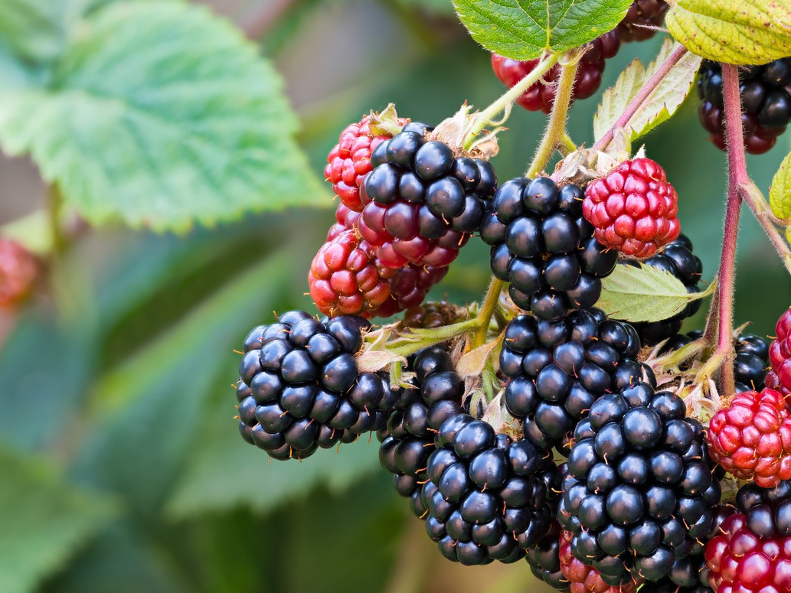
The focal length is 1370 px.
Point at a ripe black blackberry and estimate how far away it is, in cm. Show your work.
Position in the image: (638, 486)
Edge pixels: (628, 581), (645, 383)
Apparent size = sqrt((645 - 628)^2 + (581 - 383)^2) = 199 px
Real size ≈ 2.3 cm
Depth = focal length * real size / apparent size = 1370 * 2.3 / 199 = 15.8 cm
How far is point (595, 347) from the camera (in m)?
0.166
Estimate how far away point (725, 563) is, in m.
0.163
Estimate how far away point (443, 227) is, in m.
0.165
